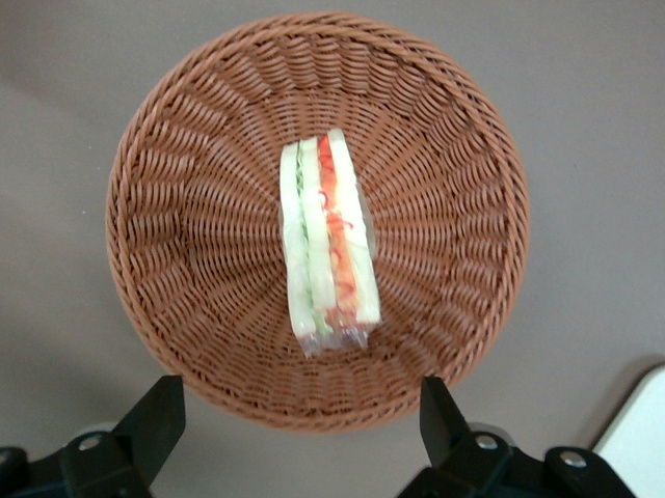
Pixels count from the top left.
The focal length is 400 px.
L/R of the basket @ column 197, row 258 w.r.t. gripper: left
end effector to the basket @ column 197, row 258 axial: 166 millimeters
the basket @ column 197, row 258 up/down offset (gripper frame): up: 22 millimeters
